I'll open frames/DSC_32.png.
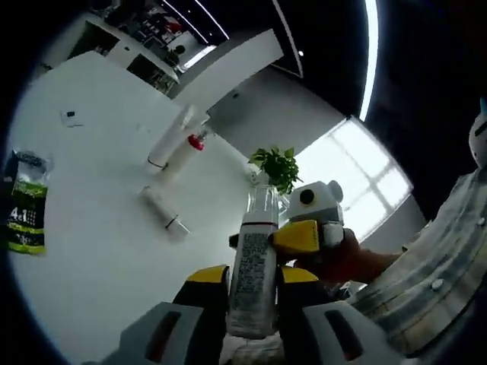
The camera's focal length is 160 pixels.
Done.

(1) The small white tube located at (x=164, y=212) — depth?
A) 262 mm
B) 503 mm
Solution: A) 262 mm
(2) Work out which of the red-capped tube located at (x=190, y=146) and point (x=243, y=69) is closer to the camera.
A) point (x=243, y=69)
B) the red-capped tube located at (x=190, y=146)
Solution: B) the red-capped tube located at (x=190, y=146)
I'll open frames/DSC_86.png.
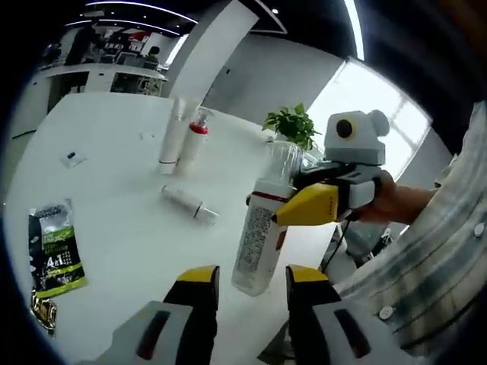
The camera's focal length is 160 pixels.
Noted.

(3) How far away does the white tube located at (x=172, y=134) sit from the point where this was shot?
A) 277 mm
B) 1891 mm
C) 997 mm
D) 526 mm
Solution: A) 277 mm
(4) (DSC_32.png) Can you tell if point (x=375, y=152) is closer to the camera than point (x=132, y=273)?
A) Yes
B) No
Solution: B) No
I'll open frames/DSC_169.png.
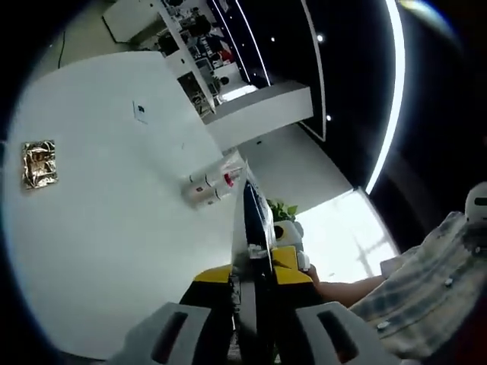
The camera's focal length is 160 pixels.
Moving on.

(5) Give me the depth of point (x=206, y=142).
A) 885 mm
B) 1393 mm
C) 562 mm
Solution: A) 885 mm
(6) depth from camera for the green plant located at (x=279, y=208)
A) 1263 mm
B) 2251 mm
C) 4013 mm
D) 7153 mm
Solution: A) 1263 mm
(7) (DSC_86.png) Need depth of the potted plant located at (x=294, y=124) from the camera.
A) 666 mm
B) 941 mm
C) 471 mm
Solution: B) 941 mm
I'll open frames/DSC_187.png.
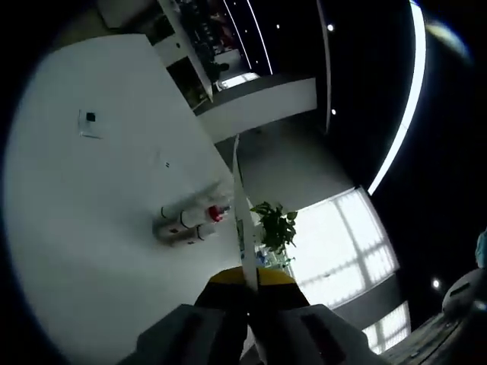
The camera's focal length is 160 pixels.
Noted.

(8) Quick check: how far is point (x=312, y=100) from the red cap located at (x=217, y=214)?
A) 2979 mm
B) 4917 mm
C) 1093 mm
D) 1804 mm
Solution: A) 2979 mm
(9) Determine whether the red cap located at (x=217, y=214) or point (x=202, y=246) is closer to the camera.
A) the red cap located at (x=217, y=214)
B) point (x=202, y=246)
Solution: A) the red cap located at (x=217, y=214)
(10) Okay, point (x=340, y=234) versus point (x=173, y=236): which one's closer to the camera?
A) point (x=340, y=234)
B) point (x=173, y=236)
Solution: B) point (x=173, y=236)
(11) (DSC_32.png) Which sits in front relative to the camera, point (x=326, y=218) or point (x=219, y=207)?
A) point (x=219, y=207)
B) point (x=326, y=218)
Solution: B) point (x=326, y=218)
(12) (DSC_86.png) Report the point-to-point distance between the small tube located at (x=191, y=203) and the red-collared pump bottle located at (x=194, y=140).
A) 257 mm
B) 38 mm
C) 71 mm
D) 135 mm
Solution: D) 135 mm
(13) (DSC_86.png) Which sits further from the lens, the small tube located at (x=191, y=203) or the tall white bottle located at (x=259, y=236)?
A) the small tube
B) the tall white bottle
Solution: A) the small tube
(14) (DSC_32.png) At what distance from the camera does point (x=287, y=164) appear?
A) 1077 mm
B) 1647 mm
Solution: A) 1077 mm
